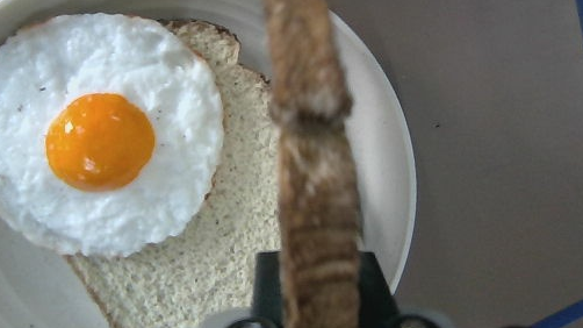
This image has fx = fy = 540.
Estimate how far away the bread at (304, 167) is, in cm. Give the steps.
Actual span ≈ 1.8 cm
Edges: (277, 169), (353, 165)
Apparent span = √((353 − 277)² + (169 − 165)²) = 76 px
Depth = focal length × actual span ÷ apparent span = 540 × 1.8 ÷ 76 = 12.8 cm
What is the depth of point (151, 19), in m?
0.21
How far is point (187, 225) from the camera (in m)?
0.21
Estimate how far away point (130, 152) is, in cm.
19.1
